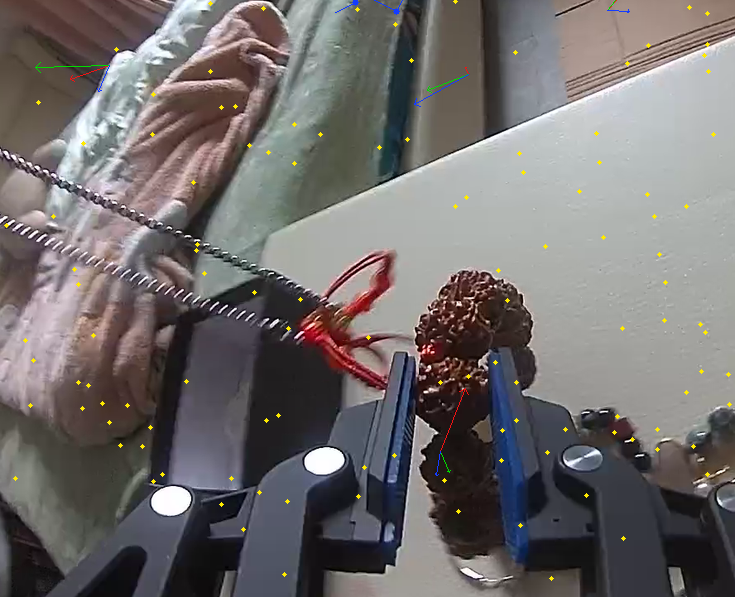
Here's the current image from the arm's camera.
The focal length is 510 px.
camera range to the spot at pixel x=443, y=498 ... 0.123 meters
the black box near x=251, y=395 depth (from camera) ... 0.233 meters
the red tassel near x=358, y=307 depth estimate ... 0.281 meters
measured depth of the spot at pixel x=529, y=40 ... 0.976 meters
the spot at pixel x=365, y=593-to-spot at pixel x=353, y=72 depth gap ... 0.343 meters
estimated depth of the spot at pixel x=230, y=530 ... 0.072 meters
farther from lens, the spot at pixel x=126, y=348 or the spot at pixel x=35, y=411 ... the spot at pixel x=35, y=411
